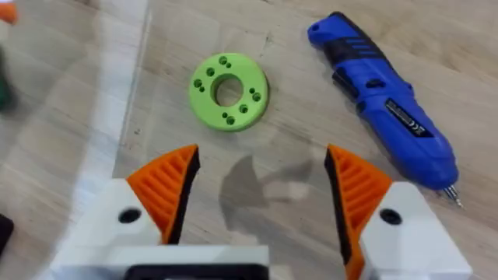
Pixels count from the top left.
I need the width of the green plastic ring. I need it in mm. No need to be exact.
Something like 88 millimetres.
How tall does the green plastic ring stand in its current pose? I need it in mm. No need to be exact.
I'd say 20 millimetres.
